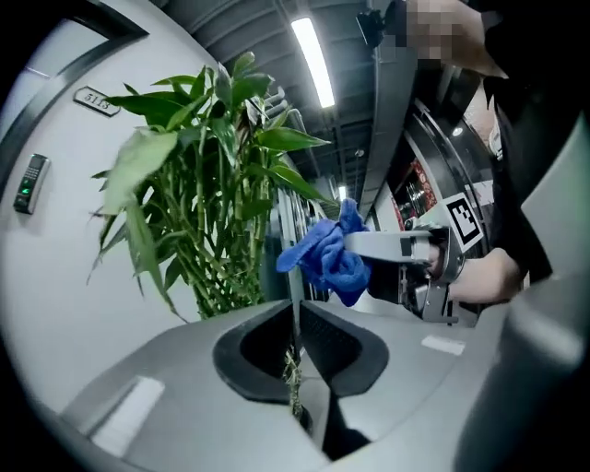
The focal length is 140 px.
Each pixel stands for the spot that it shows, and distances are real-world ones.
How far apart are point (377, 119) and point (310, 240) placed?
2.676m

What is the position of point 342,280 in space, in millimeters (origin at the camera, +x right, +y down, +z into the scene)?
(47, 48, 128)

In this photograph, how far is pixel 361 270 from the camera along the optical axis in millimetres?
125

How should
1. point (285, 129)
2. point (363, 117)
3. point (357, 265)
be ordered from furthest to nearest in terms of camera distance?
1. point (363, 117)
2. point (285, 129)
3. point (357, 265)

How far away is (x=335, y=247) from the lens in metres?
0.139

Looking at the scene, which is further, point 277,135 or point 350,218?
point 277,135

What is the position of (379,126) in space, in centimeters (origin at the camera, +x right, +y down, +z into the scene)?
(142.3, -176.8, 177.3)

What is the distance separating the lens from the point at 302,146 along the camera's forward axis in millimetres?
297

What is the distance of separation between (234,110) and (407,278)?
0.458 m

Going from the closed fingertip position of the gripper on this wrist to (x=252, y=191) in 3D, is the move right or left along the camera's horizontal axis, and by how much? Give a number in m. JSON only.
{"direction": "left", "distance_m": 0.109}

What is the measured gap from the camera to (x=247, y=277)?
33.3cm

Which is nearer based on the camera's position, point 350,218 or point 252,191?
point 350,218

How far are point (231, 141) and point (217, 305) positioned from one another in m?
0.339

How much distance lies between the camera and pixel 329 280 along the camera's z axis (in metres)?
0.134

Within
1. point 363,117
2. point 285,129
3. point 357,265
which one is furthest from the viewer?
point 363,117

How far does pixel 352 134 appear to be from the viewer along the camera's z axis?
90.73 inches

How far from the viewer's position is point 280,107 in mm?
1387

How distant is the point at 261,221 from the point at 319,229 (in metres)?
0.246

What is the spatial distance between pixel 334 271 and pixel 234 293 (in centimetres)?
26.7

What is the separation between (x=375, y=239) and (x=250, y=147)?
38.9 cm

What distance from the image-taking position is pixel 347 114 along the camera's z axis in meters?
1.890

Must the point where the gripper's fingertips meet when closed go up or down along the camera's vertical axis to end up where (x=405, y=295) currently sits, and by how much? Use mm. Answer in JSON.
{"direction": "down", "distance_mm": 38}

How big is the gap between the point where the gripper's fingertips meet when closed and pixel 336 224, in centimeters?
9.1

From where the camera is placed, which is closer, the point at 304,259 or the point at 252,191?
the point at 304,259

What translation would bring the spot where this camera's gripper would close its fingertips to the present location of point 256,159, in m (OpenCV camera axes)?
(-0.119, -0.271, 0.267)

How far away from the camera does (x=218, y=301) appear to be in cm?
27.9

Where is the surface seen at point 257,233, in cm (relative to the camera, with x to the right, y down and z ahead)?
(-10.1, 0.4, 37.6)
